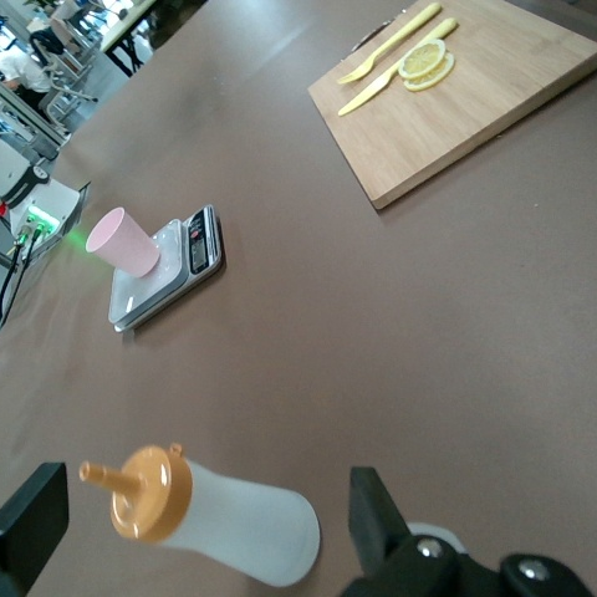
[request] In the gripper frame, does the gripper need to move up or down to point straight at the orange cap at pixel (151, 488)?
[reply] down
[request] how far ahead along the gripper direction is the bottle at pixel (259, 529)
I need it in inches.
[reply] 5.9
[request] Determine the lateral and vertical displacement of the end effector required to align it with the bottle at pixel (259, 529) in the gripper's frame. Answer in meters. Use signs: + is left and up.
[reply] (-0.022, -0.113)
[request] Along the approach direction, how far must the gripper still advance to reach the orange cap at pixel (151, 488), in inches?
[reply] 3.7
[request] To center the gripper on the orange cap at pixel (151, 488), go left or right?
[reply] left
